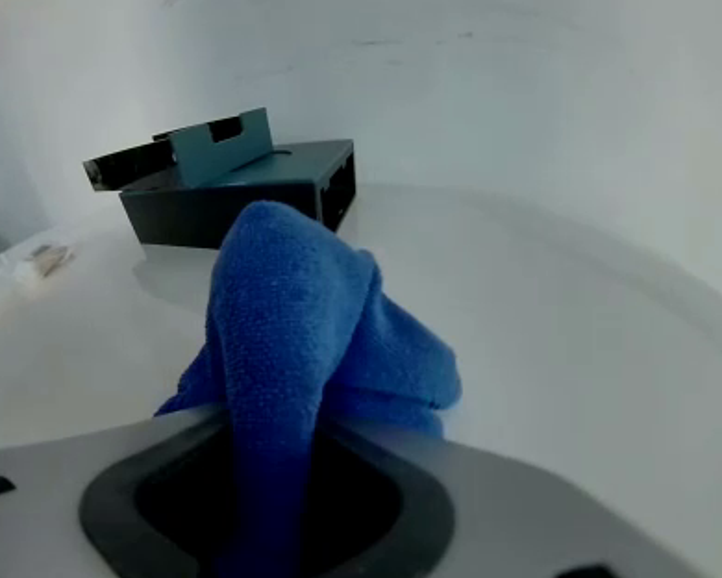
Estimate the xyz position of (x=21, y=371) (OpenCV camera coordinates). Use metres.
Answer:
(-0.263, 0.077, 0.111)

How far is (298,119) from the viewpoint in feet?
1.061

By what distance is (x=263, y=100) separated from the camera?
31.3 cm

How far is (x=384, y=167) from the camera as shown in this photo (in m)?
0.347

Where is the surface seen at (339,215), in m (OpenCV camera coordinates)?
(-0.020, -0.075, 0.283)

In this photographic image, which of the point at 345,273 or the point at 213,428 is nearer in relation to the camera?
the point at 213,428

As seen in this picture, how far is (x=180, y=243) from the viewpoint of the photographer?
0.820 ft

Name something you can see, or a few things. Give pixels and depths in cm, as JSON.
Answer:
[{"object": "bunched blue terry cloth", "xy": [308, 328], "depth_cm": 8.4}]

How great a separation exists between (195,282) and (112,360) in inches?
3.74

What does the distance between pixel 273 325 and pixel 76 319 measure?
0.237 meters

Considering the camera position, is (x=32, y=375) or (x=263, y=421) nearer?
(x=263, y=421)

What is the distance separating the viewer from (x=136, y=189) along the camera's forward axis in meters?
0.214

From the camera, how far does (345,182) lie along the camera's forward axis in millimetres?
308

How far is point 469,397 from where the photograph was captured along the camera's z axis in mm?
145

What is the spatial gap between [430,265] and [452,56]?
23.4 cm

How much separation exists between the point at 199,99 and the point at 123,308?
34.3 cm

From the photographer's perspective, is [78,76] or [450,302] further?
[78,76]

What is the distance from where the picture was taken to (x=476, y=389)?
0.148 metres
